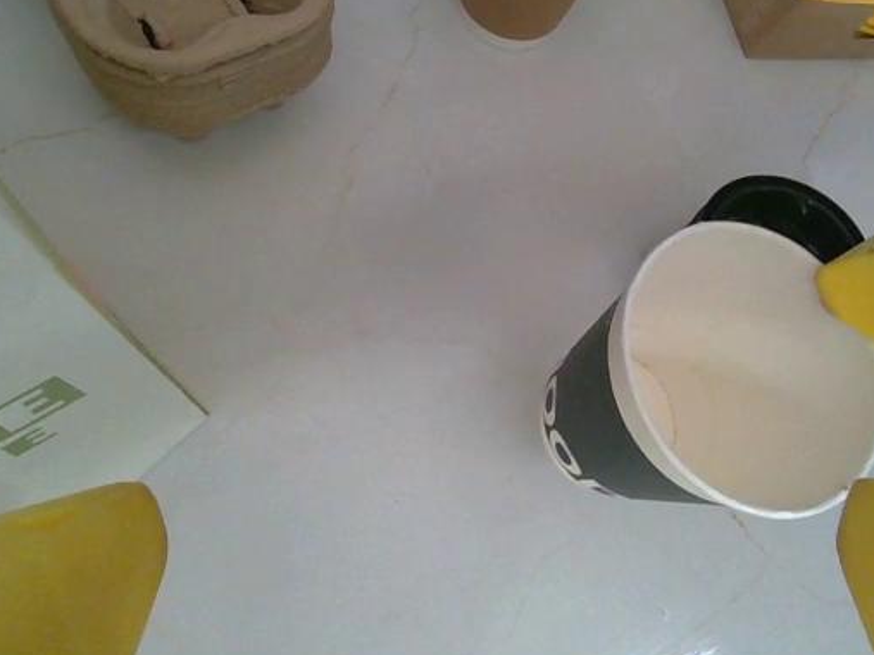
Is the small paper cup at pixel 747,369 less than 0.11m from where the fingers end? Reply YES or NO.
NO

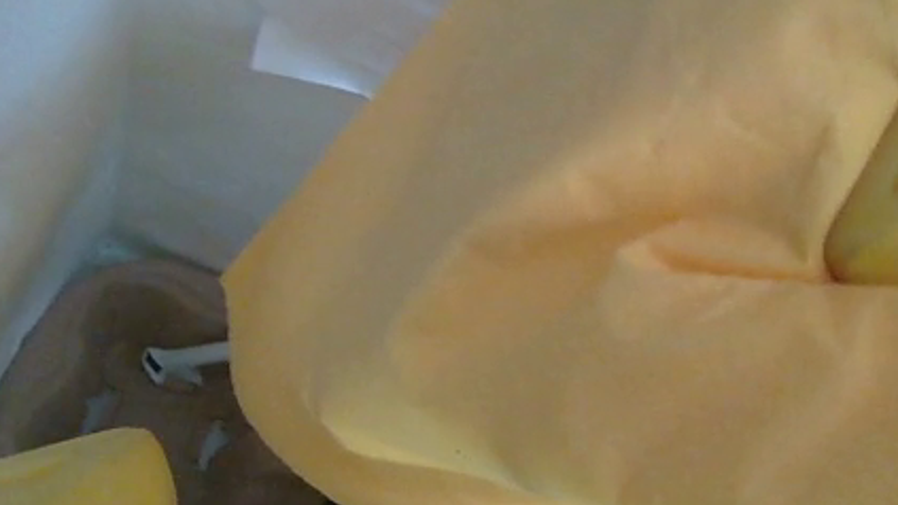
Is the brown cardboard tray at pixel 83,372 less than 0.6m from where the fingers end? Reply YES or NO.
YES

